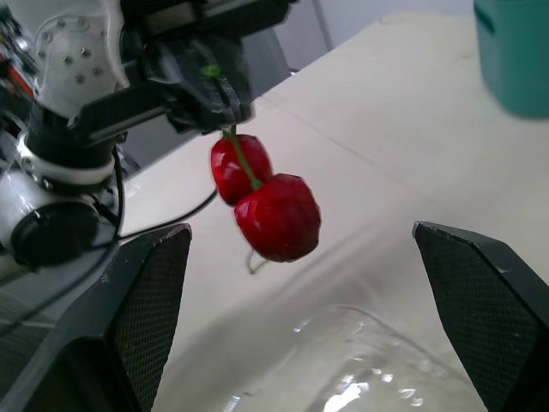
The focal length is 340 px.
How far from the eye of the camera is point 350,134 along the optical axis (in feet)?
1.738

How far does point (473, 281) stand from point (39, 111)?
26.0cm

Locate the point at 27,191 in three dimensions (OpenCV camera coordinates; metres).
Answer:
(-0.185, -0.012, 0.249)

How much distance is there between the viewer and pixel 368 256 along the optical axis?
0.359 m

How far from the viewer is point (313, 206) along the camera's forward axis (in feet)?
0.394

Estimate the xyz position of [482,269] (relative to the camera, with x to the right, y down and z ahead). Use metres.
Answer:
(0.044, 0.013, 0.070)

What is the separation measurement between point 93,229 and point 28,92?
0.114m

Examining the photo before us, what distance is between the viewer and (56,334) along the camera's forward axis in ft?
0.185

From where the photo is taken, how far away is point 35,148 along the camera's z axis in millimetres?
236

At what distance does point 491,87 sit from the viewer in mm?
438

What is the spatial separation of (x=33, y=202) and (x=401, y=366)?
312mm

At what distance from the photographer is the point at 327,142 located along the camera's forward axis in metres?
0.538

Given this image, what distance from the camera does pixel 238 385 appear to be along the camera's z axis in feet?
1.033

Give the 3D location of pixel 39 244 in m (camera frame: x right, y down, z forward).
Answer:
(-0.179, 0.028, 0.255)

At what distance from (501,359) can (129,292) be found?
0.240 ft

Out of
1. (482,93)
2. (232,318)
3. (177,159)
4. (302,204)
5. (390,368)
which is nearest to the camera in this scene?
(302,204)

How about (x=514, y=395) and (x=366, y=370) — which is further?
(x=366, y=370)

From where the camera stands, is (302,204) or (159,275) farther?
(302,204)

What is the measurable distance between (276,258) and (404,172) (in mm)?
352

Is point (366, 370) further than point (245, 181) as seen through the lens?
Yes

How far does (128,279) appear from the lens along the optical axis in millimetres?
65

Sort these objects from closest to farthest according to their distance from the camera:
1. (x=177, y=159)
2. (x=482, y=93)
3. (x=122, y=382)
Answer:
(x=122, y=382), (x=482, y=93), (x=177, y=159)

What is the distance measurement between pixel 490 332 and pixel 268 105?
27.43 inches
